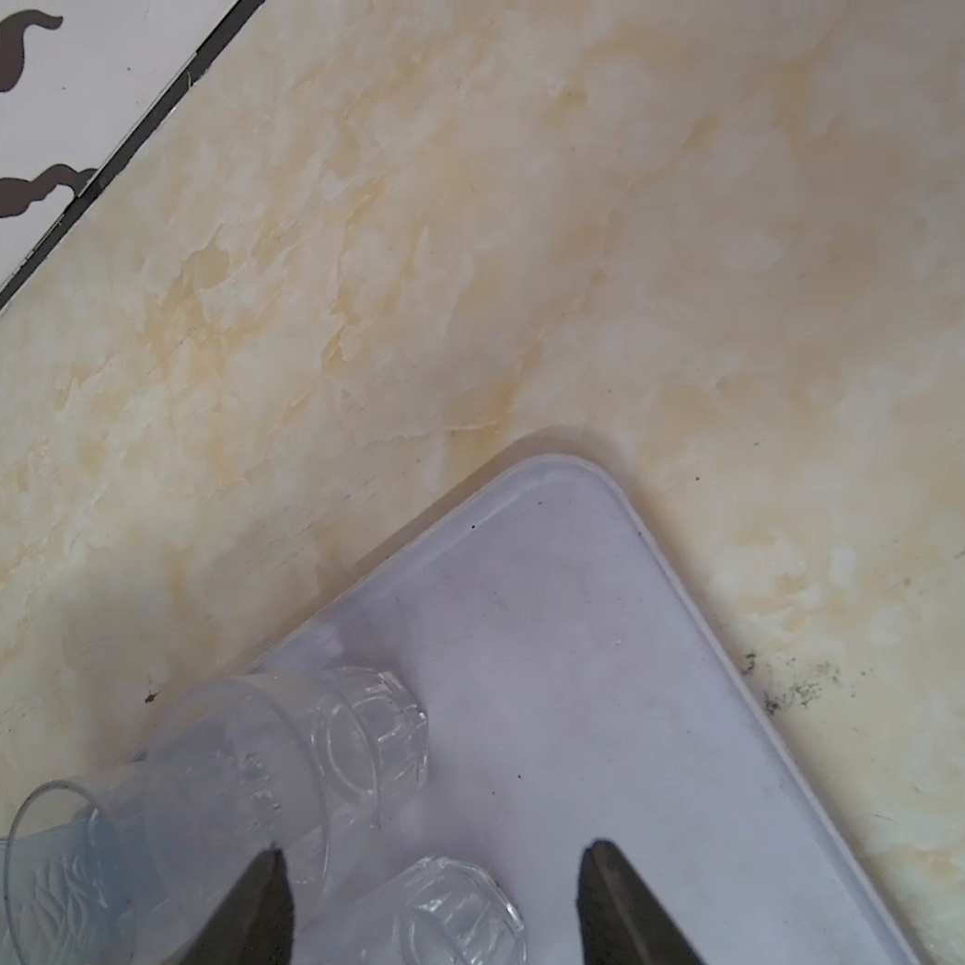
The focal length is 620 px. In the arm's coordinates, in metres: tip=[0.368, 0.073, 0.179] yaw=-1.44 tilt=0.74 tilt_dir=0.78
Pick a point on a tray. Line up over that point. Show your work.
Tray: pixel (597, 719)
Going straight down, the gripper lands at: (630, 706)
Offset right in the image ~ -0.014 m
Offset up in the image ~ -0.005 m
Image right, in the arm's axes = (cos(yaw), sin(yaw)) = (cos(-1.44), sin(-1.44)) = (0.130, -0.991)
Image up, in the arm's axes = (-sin(yaw), cos(yaw)) = (0.991, 0.130)
Move = offset right * image right + offset up * image up = -0.014 * (0.130, -0.991) + (-0.005) * (0.991, 0.130) = (-0.007, 0.013) m
Target = tip + move = (0.368, 0.073) + (-0.007, 0.013) = (0.361, 0.086) m
Distance to move = sqrt((-0.007)**2 + 0.013**2) = 0.015 m
Lined up before the move (within 0.02 m)? 0.015 < 0.02, so yes
